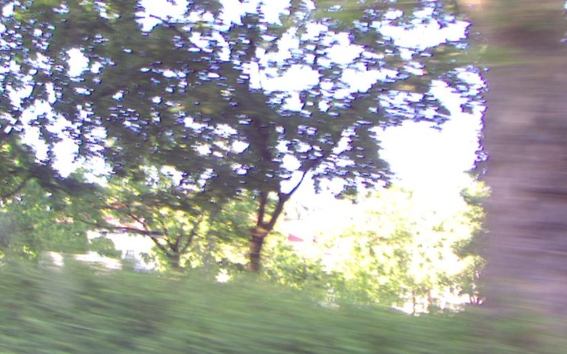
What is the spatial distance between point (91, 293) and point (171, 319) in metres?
0.67

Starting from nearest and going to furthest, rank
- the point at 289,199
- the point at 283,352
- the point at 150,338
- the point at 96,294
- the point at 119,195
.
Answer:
the point at 283,352 < the point at 150,338 < the point at 96,294 < the point at 289,199 < the point at 119,195

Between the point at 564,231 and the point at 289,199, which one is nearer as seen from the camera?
the point at 564,231

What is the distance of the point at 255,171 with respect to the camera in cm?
1500

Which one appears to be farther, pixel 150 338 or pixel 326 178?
pixel 326 178

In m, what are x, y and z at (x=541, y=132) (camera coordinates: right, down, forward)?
(1.20, -0.18, 3.84)

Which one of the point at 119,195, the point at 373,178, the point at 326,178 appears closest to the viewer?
the point at 373,178

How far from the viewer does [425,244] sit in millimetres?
68940

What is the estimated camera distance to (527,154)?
387 cm

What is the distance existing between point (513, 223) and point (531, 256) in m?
0.18

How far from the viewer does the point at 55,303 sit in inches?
199

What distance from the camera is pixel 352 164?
71.0 ft

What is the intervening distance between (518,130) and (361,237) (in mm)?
50449

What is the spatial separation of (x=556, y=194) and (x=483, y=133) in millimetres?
752

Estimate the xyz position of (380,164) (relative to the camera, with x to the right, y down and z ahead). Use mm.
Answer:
(2235, -238, 18480)

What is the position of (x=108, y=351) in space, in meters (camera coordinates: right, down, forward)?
(-1.02, 0.97, 4.10)

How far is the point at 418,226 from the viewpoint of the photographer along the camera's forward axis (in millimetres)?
68477

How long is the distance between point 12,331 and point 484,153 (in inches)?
130

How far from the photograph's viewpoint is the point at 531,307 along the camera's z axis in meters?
3.73

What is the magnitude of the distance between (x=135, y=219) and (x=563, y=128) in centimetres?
2621

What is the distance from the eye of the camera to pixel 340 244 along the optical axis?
50.7 metres

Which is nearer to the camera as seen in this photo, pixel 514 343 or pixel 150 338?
pixel 514 343

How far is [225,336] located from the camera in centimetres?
395
